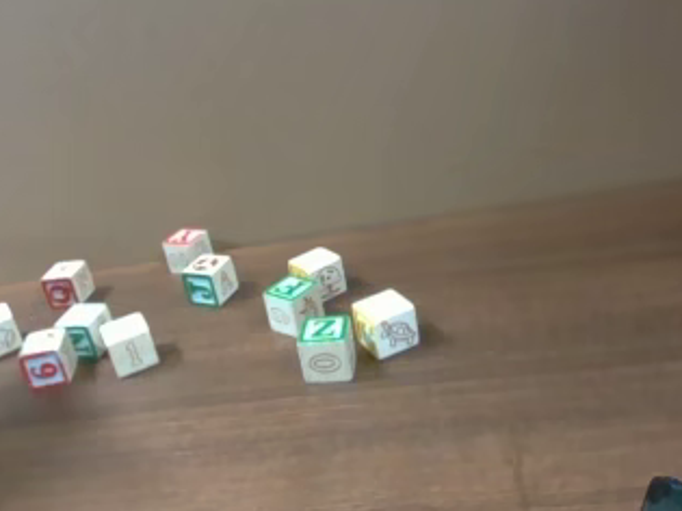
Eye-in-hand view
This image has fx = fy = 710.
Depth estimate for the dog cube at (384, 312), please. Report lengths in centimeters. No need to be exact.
44 cm.
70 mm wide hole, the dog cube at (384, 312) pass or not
Yep.
